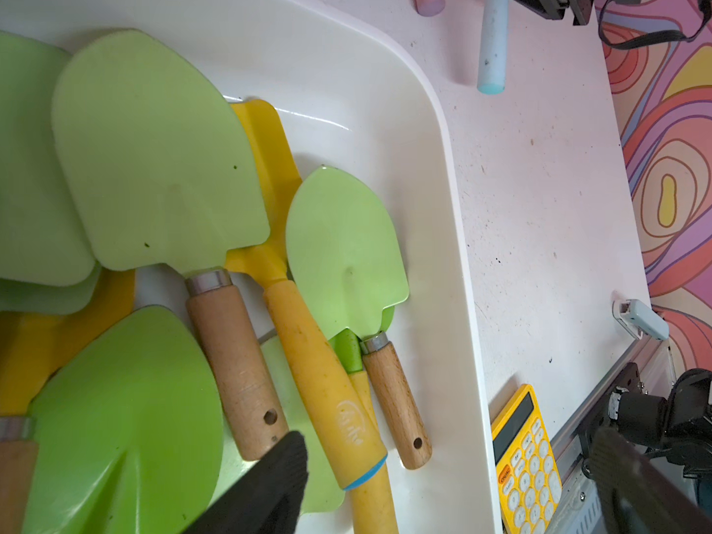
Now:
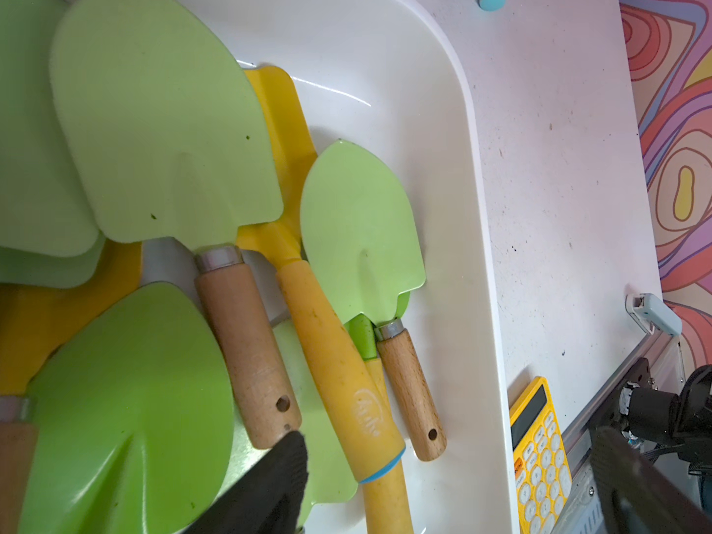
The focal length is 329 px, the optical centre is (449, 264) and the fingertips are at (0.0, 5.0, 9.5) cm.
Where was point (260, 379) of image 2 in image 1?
[248, 394]
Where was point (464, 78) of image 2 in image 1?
[437, 105]
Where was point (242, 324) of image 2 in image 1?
[230, 343]
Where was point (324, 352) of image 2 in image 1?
[309, 366]
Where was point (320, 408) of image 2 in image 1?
[306, 420]
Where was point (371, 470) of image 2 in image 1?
[353, 477]
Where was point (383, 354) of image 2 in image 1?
[369, 367]
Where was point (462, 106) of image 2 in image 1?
[436, 128]
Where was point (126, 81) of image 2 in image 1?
[121, 122]
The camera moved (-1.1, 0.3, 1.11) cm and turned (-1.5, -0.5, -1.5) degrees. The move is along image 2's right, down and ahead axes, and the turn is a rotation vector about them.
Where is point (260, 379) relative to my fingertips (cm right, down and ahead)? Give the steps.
Same point in image 1: (248, 394)
Lens distortion: small
Without the rotation = (248, 394) rotated by (1.5, 0.5, 1.5) degrees = (251, 378)
Parallax in x = 251 - 260 = -9 px, too small to triangulate
Estimated depth: about 14.9 cm
Right of the camera: about -8.6 cm
Down from the camera: about 4.9 cm
Offset = (right, down, depth) - fingertips = (-8.6, 4.9, 14.9) - (0.0, 5.0, 9.5) = (-8.6, -0.1, 5.4) cm
Is that point where the fingertips would close? no
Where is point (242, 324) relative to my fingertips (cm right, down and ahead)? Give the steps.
Same point in image 1: (230, 343)
Lens distortion: small
Without the rotation = (230, 343) rotated by (1.5, 0.5, 1.5) degrees = (233, 328)
Parallax in x = 233 - 242 = -9 px, too small to triangulate
Estimated depth: about 14.7 cm
Right of the camera: about -9.3 cm
Down from the camera: about 2.5 cm
Offset = (right, down, depth) - fingertips = (-9.3, 2.5, 14.7) - (0.0, 5.0, 9.5) = (-9.3, -2.5, 5.2) cm
Is that point where the fingertips would close? no
